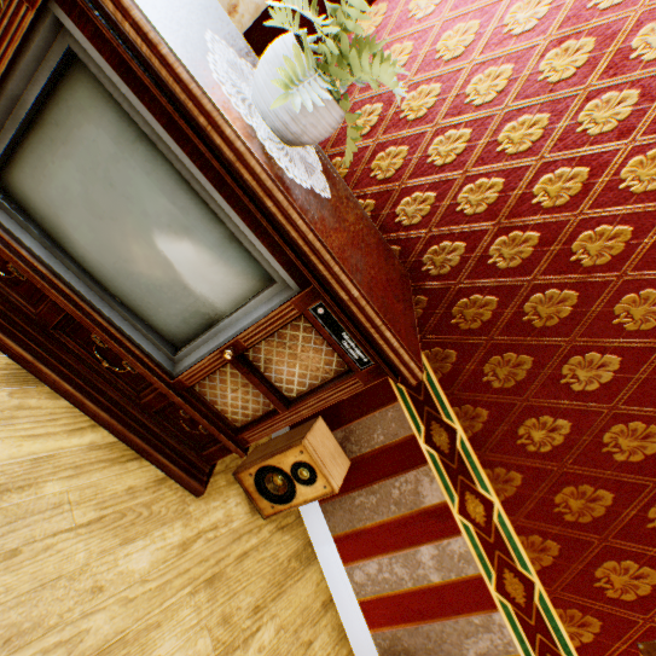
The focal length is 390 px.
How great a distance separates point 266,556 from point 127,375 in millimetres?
1328

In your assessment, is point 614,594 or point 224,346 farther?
point 614,594

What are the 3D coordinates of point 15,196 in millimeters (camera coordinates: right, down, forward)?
(-1199, -501, 1464)

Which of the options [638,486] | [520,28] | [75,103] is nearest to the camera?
[75,103]

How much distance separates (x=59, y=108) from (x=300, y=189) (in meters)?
0.83

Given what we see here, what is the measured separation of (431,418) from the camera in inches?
88.6

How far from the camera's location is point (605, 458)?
186 cm

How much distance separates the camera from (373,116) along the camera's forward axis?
254 centimetres

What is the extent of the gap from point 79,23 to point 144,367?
46.6 inches

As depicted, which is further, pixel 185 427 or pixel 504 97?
pixel 504 97

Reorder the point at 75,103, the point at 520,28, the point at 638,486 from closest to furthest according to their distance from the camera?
the point at 75,103 → the point at 638,486 → the point at 520,28

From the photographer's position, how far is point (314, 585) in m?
2.39

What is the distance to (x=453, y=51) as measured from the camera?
233 centimetres

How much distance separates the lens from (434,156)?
234 centimetres

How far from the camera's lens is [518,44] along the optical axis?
2.16m

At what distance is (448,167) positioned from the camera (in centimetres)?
230

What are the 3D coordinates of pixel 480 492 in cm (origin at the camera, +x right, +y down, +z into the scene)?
(83, 90, 210)

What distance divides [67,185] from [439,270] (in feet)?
6.00

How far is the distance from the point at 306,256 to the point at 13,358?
1.38m

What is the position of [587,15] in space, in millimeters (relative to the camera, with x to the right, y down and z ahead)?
(1281, -1543, 2021)

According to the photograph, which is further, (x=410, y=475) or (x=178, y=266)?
(x=410, y=475)

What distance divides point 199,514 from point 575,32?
313cm

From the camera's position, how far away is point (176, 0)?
4.21 feet
